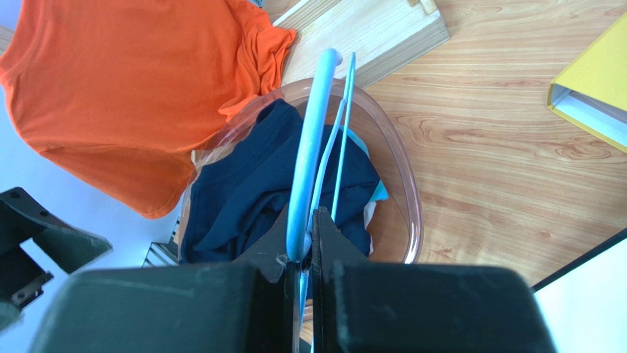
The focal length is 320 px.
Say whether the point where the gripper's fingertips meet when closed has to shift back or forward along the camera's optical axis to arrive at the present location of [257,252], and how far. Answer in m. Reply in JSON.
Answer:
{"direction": "back", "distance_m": 0.062}

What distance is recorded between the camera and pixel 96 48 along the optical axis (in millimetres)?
475

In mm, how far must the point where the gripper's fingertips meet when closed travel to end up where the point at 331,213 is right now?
235

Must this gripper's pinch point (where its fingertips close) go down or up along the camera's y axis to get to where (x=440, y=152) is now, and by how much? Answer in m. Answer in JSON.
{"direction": "up", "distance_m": 0.049}

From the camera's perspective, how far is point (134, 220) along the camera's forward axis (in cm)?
77.9

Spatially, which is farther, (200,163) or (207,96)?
(207,96)

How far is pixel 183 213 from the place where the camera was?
0.593 metres

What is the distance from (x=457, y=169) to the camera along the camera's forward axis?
16.70 inches

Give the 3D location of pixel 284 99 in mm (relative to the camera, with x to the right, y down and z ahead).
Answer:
(-40, -121, 503)

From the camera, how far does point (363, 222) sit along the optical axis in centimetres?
40.4

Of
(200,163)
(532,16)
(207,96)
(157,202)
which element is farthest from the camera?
(207,96)

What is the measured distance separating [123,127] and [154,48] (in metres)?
0.167

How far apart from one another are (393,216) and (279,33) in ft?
1.503

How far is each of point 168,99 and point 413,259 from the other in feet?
1.604

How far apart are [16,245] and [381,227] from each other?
413 millimetres

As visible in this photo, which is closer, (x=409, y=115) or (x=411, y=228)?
(x=411, y=228)

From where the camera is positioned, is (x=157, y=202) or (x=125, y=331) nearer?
(x=125, y=331)

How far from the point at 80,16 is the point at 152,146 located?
0.211m

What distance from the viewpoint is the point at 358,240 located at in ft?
1.292

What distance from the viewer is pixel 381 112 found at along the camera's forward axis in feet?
1.266

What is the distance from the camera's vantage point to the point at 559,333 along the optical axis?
0.291 metres

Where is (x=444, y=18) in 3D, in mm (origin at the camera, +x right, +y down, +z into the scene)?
(214, -248, 497)

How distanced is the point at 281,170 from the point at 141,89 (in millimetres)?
320

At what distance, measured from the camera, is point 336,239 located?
0.323 feet

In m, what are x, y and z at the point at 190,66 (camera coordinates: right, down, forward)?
(-0.232, -0.213, 0.615)

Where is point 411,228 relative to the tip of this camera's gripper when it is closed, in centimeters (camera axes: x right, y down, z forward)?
(11.1, 4.0, 19.3)

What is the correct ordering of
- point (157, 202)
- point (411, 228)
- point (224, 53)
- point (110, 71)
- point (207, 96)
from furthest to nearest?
point (224, 53) → point (207, 96) → point (157, 202) → point (110, 71) → point (411, 228)
